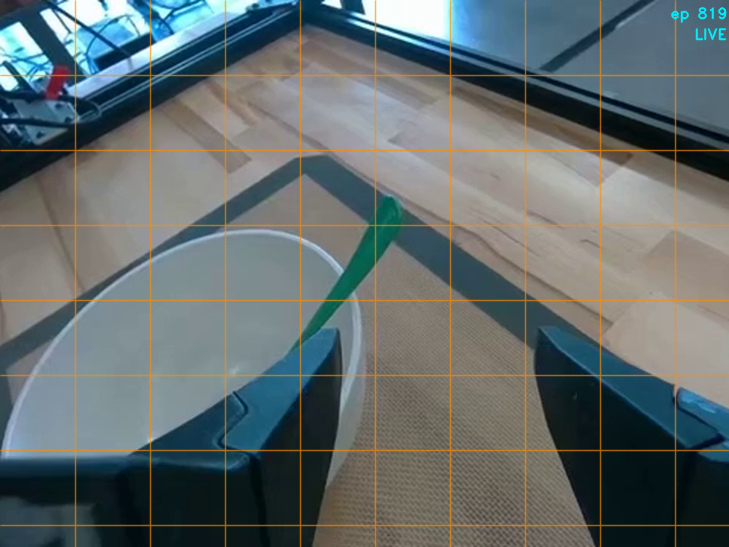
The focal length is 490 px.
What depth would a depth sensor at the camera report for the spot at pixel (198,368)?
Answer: 260 millimeters
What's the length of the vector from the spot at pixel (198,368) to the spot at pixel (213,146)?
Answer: 272 millimeters
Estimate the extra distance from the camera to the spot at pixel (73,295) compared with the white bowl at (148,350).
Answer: 125 millimeters
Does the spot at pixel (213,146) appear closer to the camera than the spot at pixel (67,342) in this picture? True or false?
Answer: False
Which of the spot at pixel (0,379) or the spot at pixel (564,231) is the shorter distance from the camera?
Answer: The spot at pixel (564,231)
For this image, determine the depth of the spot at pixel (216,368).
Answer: 262 millimeters
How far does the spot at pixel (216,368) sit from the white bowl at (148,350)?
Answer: 34 millimeters
